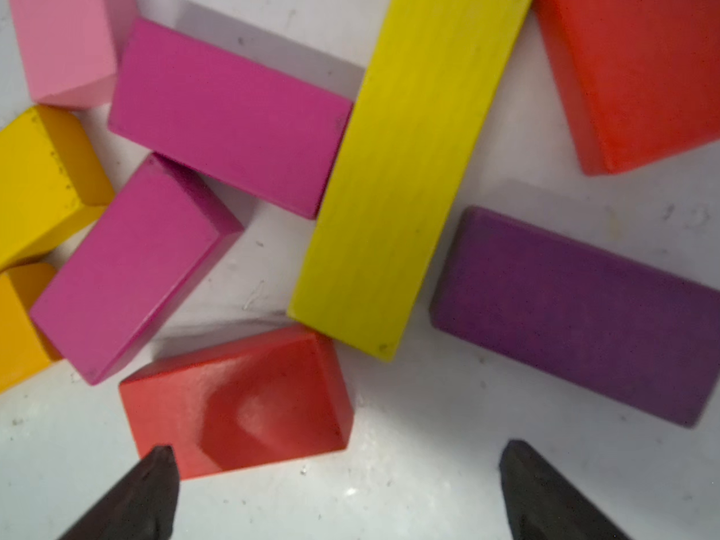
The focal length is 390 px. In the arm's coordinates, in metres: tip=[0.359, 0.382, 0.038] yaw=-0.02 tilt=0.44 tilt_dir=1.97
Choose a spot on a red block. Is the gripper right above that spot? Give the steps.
Red block: at (248, 401)
Spot straight below the gripper: (342, 451)
Gap right in the image ≈ -0.026 m
Gap up in the image ≈ 0.010 m
Image right, in the arm's axes = (cos(yaw), sin(yaw)) = (cos(-0.02), sin(-0.02)) = (1.000, -0.020)
Image up, in the arm's axes = (-sin(yaw), cos(yaw)) = (0.020, 1.000)
Move = gap right × image right + gap up × image up = -0.026 × (1.000, -0.020) + 0.010 × (0.020, 1.000) = (-0.026, 0.011) m
Goal = tip + move = (0.359, 0.382) + (-0.026, 0.011) = (0.333, 0.393) m
Length of the move = √((-0.026)² + 0.011²) = 0.028 m
Lined up (within 0.02 m)? 0.028 ≥ 0.02, so no
